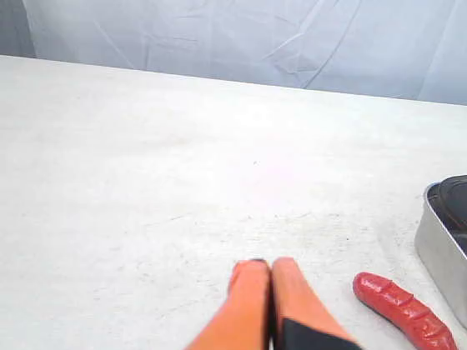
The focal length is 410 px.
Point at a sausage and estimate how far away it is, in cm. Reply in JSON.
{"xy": [388, 299], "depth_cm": 32.6}
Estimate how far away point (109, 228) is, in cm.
37.4
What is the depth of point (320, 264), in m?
0.378
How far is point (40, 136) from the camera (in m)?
0.474
